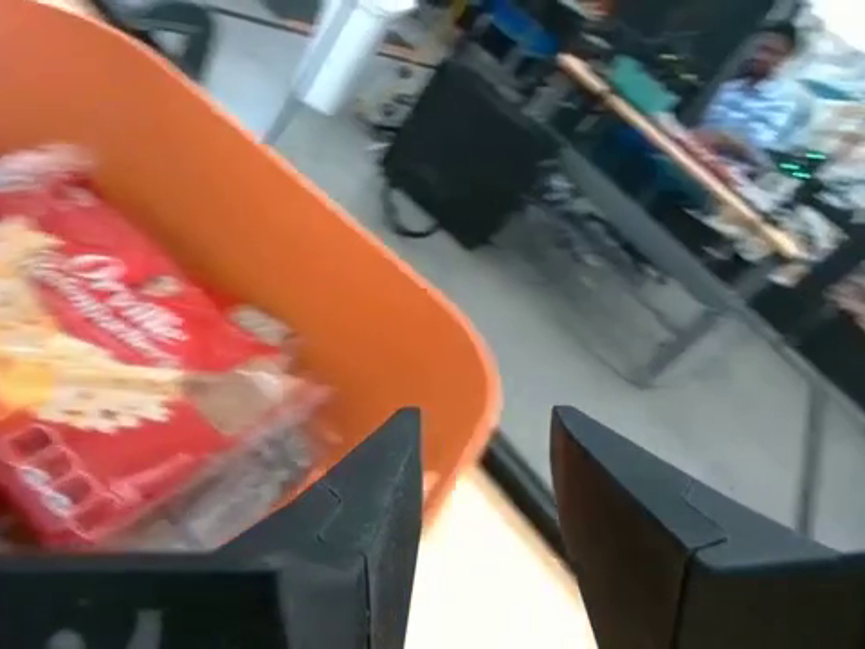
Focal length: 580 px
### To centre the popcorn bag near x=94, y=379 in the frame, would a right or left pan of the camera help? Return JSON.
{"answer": "left"}

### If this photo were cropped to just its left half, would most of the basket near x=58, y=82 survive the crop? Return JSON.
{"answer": "yes"}

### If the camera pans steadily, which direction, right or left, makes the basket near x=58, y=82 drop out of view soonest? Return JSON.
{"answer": "right"}

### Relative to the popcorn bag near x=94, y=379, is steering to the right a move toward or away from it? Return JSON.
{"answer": "away from"}

